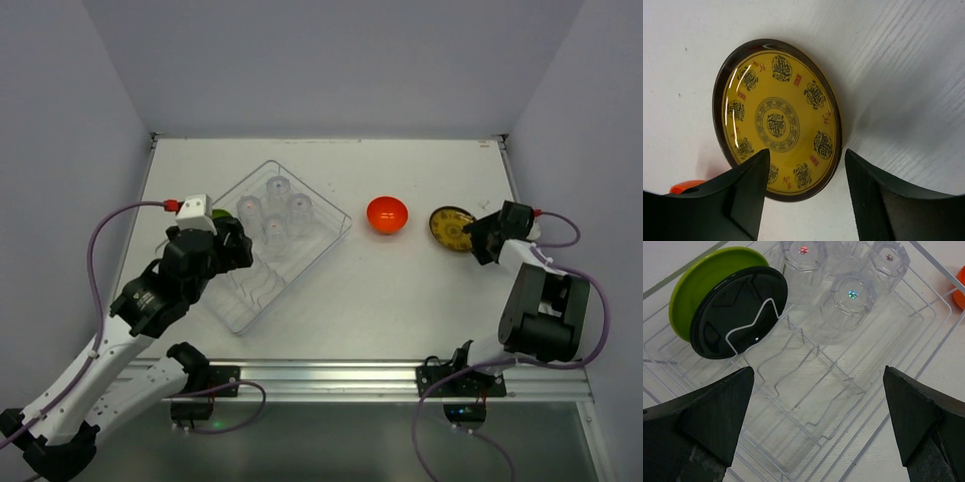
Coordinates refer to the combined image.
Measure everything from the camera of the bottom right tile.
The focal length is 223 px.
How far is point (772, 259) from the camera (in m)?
0.40
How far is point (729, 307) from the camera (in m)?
0.26
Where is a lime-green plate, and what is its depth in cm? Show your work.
Pixel: (702, 286)
Opposite edges: (670, 323), (748, 247)
Size in pixels = √((748 - 670)² + (323 - 247)²) = 109 px
Real size ≈ 12.4 cm
Distance from the camera = focal length · real size / size in pixels = 223 · 12.4 / 109 = 25.4 cm
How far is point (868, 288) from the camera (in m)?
0.31
